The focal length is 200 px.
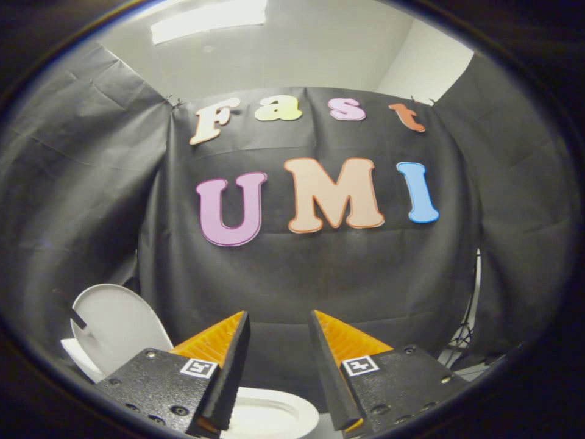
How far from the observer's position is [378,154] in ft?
2.725

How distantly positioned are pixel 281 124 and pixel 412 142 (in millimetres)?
735

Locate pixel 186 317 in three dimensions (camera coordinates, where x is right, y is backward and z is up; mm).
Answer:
(-445, -638, -473)

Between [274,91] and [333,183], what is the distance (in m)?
1.004

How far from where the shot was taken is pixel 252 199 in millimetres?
792

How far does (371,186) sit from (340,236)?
28.0 cm

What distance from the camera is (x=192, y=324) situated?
62.8cm

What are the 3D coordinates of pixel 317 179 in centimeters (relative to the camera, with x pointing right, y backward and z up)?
(10.3, -79.7, 19.0)

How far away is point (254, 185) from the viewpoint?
815mm

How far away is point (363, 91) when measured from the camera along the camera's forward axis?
3.491 ft

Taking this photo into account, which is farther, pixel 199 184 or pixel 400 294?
pixel 199 184

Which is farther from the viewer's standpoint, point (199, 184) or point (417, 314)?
point (199, 184)

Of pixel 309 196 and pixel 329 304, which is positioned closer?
pixel 329 304

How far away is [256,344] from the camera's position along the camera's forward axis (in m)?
0.591

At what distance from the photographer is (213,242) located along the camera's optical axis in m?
0.744

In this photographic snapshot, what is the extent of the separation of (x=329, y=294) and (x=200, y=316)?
52.4 cm

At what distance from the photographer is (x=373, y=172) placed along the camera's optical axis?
0.797 meters
